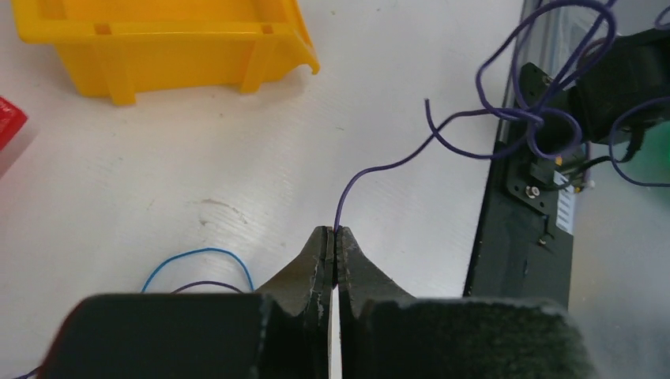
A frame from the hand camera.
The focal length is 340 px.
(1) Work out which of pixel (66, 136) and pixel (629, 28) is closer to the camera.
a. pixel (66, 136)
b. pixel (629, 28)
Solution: a
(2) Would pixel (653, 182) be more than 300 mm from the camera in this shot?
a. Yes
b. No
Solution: a
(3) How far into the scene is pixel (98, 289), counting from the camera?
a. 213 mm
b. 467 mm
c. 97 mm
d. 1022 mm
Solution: a
